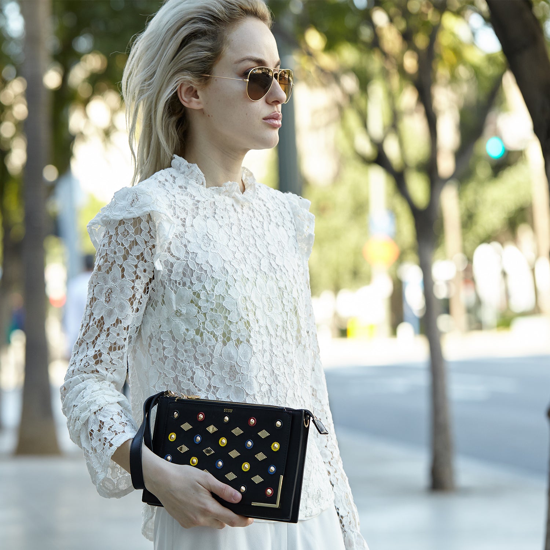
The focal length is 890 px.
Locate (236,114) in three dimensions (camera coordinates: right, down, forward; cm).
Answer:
(-9, -36, 199)

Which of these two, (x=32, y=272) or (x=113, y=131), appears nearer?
(x=32, y=272)

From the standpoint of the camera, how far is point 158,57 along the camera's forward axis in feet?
6.57

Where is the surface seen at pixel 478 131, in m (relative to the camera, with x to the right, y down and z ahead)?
(1.77, -1.24, 7.69)

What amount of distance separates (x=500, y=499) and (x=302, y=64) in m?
4.51

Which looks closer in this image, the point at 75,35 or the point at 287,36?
the point at 287,36

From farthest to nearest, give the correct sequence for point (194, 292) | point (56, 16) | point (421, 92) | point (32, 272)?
point (56, 16) > point (32, 272) > point (421, 92) > point (194, 292)

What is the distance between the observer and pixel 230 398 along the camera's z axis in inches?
72.3

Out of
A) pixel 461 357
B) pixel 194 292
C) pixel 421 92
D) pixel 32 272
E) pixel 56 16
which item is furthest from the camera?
pixel 461 357

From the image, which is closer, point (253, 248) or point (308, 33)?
point (253, 248)

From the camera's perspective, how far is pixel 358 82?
869 centimetres

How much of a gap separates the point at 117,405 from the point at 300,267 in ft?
1.90

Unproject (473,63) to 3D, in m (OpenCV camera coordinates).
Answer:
(1.88, -2.00, 8.39)

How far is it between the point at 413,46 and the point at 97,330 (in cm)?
630

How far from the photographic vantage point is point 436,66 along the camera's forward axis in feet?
27.0

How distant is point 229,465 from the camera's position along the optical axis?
1.67 metres

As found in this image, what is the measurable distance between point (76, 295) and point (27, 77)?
2.78m

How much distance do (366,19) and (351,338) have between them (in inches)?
1151

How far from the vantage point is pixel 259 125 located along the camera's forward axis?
6.52ft

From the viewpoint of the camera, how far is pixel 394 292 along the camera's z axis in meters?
41.3

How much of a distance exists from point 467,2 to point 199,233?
5.99m

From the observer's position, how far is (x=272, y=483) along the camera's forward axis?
1.65 metres

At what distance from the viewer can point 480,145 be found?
2955 cm
